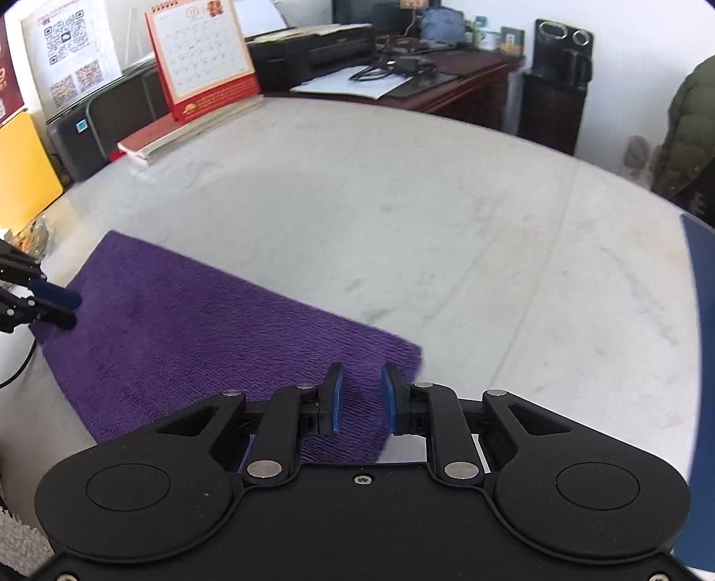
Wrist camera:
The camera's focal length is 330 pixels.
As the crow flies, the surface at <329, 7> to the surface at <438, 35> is 0.56 meters.
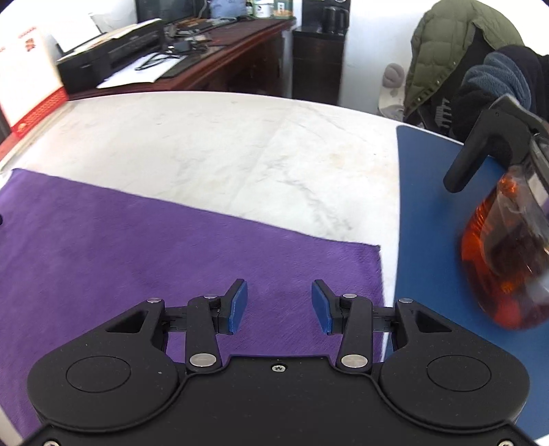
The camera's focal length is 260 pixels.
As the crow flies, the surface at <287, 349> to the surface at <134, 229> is 0.17 meters.
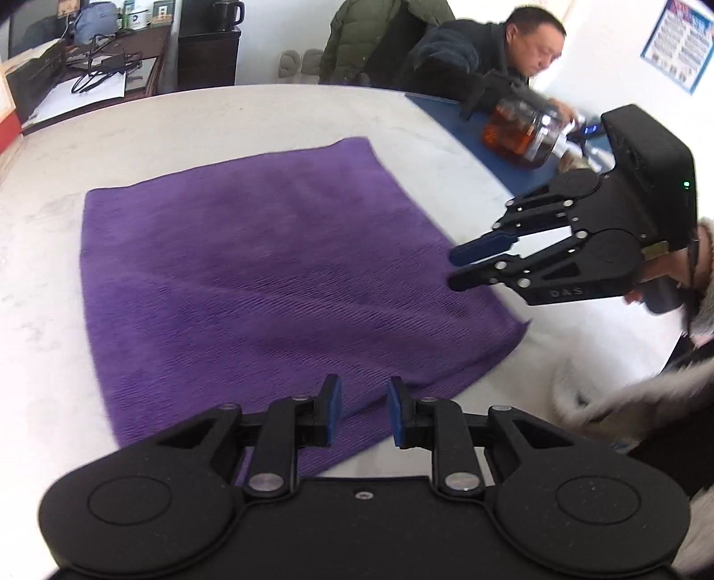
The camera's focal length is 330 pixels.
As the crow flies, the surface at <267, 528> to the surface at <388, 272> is 0.24 meters.
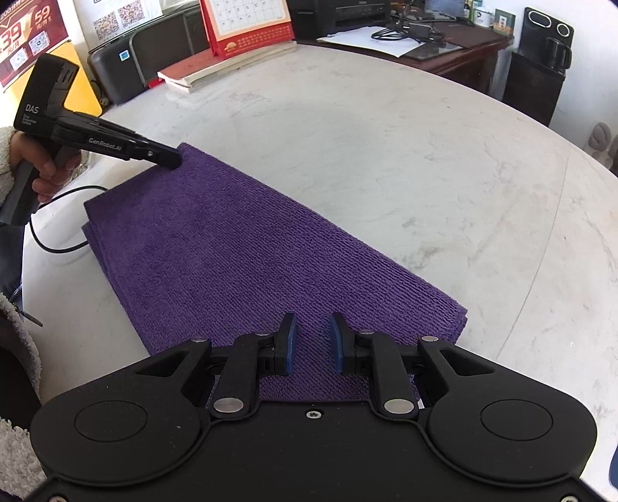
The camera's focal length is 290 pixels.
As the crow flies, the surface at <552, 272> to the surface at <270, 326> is 0.24 meters.
